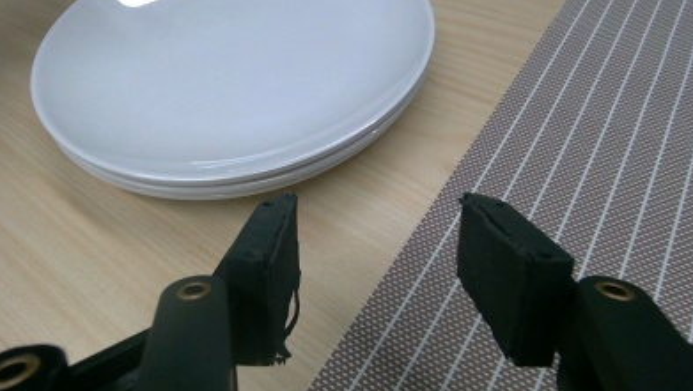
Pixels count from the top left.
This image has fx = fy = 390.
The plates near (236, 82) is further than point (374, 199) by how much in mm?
about 41mm
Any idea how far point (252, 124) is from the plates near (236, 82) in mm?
about 35mm
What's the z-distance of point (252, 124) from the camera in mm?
about 196mm
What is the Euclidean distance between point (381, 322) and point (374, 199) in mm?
about 55mm
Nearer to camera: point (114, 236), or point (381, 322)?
point (381, 322)
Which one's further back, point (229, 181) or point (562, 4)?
point (562, 4)
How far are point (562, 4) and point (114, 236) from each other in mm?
about 294mm
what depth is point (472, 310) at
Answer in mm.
about 144mm
